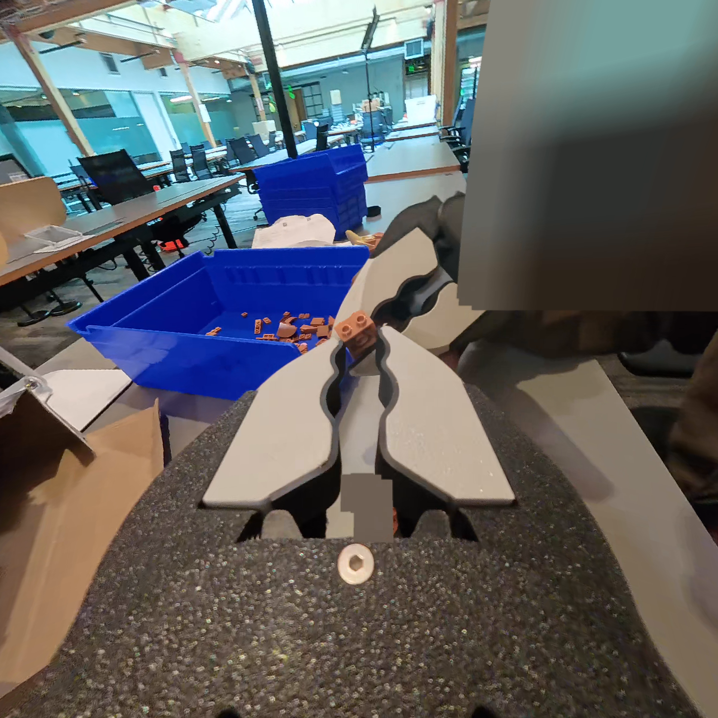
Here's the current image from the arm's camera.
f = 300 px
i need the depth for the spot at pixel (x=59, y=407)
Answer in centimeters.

37.4 centimeters

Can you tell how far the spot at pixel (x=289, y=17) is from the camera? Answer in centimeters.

495.3 centimeters

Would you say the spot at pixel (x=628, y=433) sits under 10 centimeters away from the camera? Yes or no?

no

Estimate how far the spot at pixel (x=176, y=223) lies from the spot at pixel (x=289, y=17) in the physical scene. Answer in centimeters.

540.9 centimeters

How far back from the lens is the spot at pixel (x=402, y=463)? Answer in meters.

0.071 meters

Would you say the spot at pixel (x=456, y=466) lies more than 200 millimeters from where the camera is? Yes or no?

no

